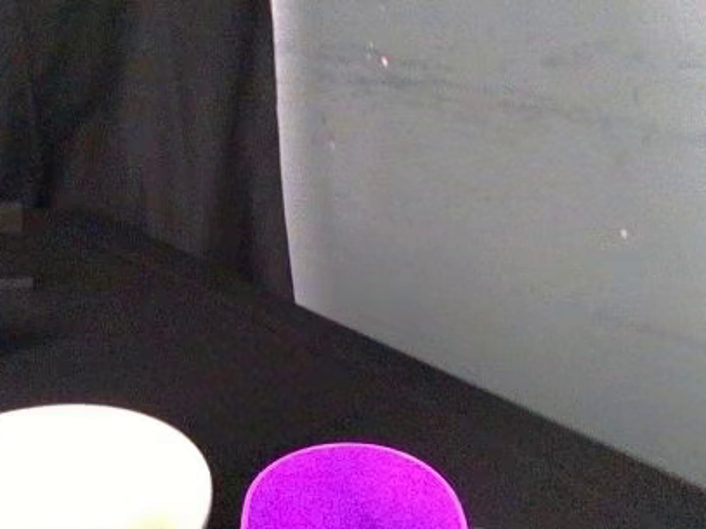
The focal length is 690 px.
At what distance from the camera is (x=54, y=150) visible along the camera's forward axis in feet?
2.784

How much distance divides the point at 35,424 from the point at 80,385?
18.3 centimetres

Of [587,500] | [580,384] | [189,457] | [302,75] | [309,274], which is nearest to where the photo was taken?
[189,457]

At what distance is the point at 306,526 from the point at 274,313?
405 millimetres

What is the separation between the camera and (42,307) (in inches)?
22.41

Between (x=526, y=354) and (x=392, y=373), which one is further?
(x=526, y=354)

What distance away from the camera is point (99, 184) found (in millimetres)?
902

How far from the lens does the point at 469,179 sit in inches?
31.04

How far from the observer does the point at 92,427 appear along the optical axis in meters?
0.286

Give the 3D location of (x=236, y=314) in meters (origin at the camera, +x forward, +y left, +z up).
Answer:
(0.560, 0.097, -0.042)

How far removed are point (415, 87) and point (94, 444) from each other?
2.051ft

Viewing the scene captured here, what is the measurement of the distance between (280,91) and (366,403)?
2.058 ft

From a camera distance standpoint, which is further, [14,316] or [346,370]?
[14,316]

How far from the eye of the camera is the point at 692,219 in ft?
2.080

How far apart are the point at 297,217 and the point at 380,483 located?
2.845ft

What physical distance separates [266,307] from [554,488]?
0.285m

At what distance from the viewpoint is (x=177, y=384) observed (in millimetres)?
464

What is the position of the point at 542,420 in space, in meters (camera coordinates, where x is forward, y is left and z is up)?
(0.431, -0.118, -0.098)

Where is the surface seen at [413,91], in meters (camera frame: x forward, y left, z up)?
(0.816, -0.069, 0.201)

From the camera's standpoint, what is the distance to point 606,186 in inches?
26.86

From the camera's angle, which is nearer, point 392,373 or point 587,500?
point 587,500

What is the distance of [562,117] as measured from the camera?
0.697 m

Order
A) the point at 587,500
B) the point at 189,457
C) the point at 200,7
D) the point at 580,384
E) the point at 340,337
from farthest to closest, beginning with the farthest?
1. the point at 200,7
2. the point at 580,384
3. the point at 340,337
4. the point at 587,500
5. the point at 189,457
